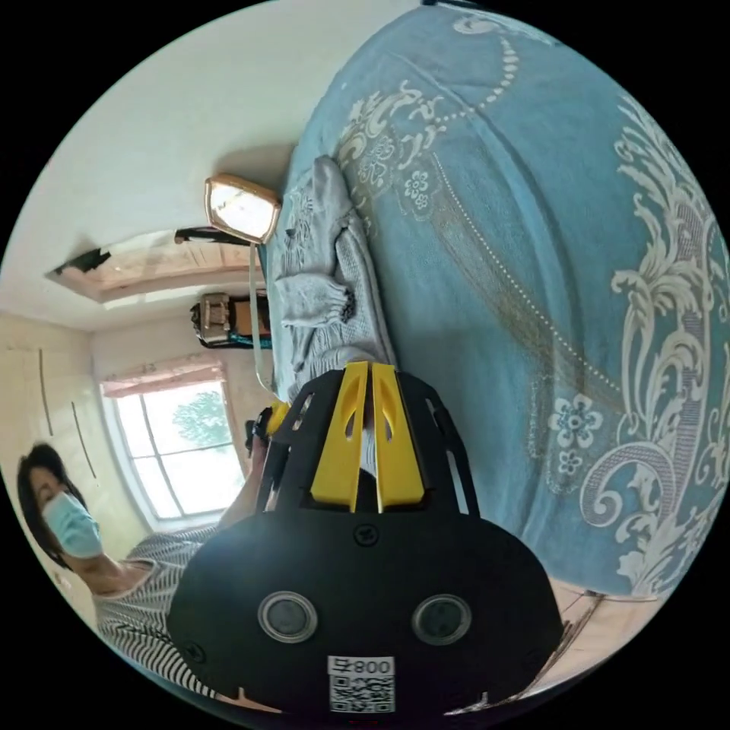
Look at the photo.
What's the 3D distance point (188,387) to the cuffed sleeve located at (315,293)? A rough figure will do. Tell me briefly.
Around 3156 millimeters.
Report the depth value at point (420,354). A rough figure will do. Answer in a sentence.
That's 214 millimeters.
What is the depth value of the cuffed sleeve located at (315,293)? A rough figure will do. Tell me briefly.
Close to 377 millimeters.
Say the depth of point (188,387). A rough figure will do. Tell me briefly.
2375 millimeters from the camera.
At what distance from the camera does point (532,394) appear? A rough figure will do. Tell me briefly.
About 122 millimeters.
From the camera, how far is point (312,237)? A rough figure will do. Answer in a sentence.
Its depth is about 387 millimeters.
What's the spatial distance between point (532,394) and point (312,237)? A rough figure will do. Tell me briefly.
Somewhere around 459 millimeters.
